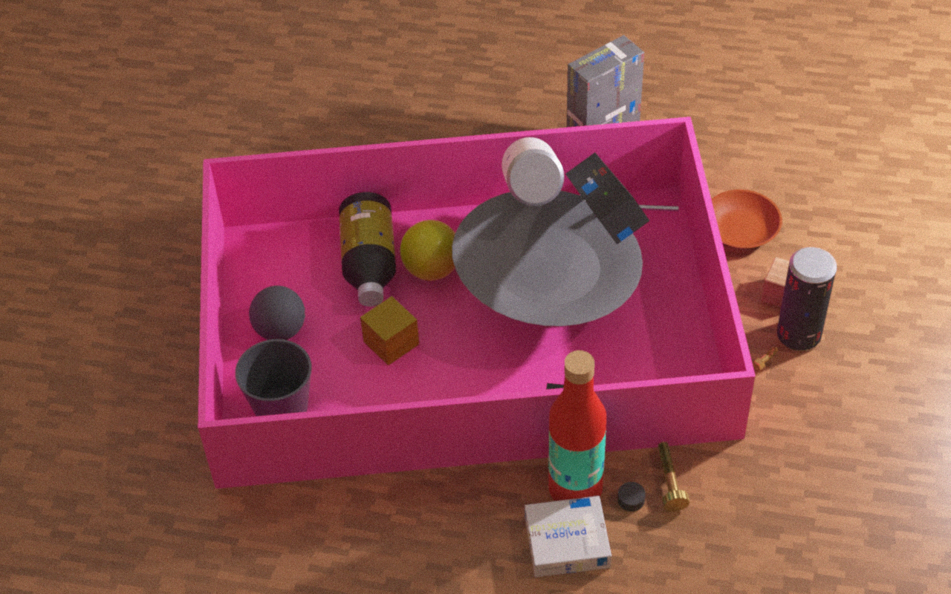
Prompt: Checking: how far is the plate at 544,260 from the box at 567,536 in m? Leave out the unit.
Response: 0.35

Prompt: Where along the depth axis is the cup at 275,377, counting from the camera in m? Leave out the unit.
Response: 1.89

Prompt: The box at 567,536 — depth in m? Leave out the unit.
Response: 1.75

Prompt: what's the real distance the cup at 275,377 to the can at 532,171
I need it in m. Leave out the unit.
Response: 0.38

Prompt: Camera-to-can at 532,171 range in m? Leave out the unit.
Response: 1.87

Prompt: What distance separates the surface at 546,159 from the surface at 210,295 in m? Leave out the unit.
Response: 0.42

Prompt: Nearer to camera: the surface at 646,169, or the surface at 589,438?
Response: surface at 589,438

